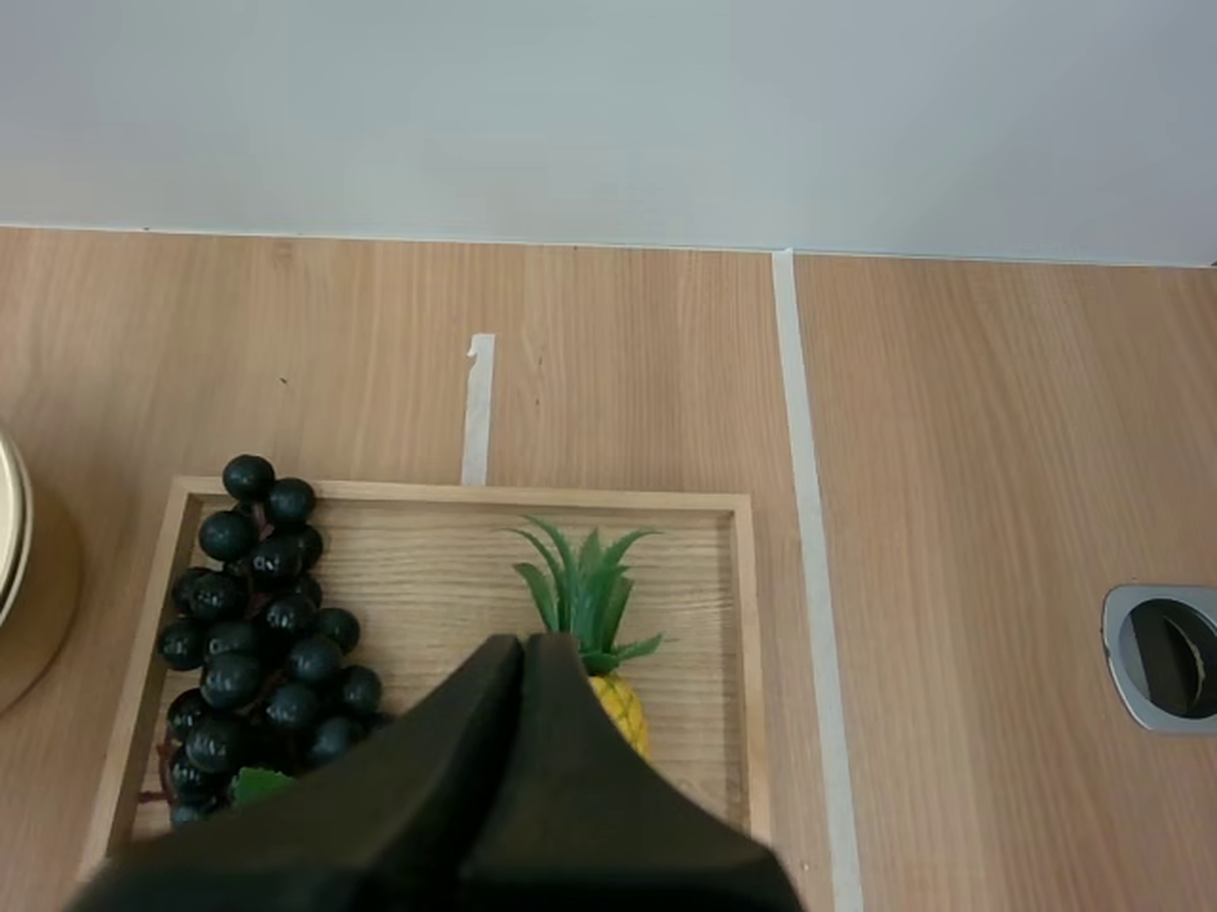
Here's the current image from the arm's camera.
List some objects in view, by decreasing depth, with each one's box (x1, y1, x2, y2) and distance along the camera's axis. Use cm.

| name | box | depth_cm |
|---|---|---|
| wooden tray | [82, 479, 770, 870] | 33.3 |
| beige round container | [0, 429, 80, 712] | 29.3 |
| yellow toy pineapple | [513, 517, 662, 758] | 27.9 |
| beige round container | [0, 428, 25, 608] | 27.0 |
| black grape bunch | [150, 454, 386, 826] | 26.8 |

